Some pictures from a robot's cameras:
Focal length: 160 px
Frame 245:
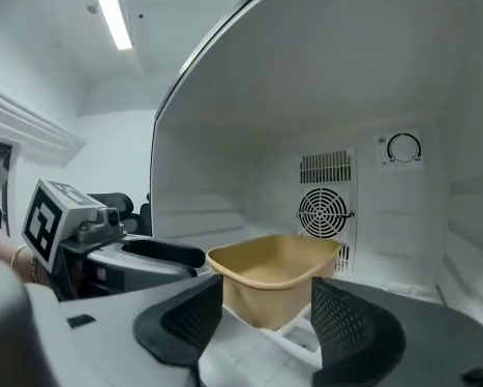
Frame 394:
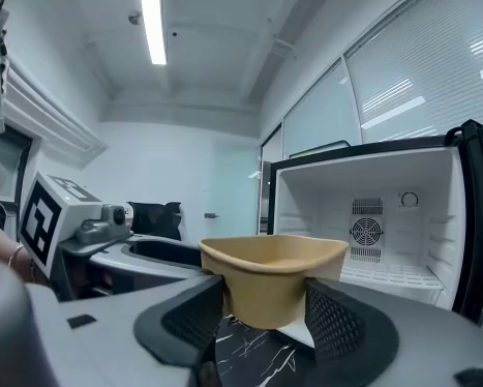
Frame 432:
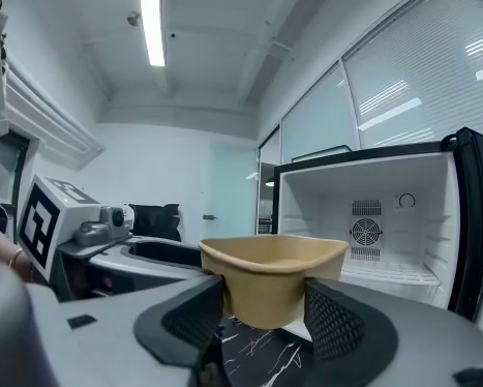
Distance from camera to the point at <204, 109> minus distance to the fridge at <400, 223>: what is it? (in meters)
It's 2.489 m farther away.
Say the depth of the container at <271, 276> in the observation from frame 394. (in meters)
It's roughly 0.082 m from the lens.
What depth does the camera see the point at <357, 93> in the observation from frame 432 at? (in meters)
I'd say 0.802 m.
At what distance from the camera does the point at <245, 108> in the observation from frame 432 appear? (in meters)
3.004 m, roughly.
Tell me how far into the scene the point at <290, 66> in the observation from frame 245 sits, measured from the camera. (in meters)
Somewhere near 0.113 m.
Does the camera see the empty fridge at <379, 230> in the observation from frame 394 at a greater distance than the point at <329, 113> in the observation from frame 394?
no
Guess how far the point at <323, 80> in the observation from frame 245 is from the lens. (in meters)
Approximately 0.118 m.
